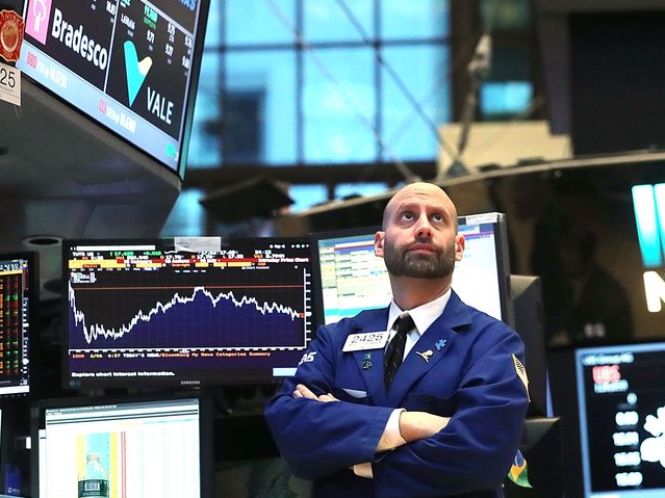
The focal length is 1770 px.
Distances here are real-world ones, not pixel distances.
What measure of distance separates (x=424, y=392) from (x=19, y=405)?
1.57m

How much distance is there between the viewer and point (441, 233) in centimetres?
360

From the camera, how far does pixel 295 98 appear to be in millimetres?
17781

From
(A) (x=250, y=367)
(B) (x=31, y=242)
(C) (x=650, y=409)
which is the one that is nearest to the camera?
(A) (x=250, y=367)

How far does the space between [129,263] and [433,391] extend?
4.77 ft

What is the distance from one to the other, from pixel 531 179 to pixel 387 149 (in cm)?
885

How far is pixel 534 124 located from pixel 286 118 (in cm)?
497

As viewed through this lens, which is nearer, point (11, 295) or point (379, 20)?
point (11, 295)

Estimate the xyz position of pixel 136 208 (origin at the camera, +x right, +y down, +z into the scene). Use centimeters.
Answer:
(-71, -15, 645)

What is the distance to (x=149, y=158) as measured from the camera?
5.89 m

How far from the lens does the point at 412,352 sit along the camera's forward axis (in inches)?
137

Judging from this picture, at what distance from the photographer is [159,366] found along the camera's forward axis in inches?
180

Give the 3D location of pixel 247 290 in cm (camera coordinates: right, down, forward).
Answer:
(-22, 11, 462)

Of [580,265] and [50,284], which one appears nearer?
[50,284]

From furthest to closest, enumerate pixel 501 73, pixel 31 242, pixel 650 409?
pixel 501 73
pixel 650 409
pixel 31 242

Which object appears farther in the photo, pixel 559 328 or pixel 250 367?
pixel 559 328

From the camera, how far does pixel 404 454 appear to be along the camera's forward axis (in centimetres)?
326

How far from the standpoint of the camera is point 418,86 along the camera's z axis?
688 inches

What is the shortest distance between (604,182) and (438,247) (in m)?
4.17

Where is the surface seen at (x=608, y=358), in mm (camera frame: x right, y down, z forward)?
(1206, 478, 7680)

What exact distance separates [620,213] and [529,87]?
9811 mm

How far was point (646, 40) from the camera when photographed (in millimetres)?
8028

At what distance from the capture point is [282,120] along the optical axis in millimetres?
17739
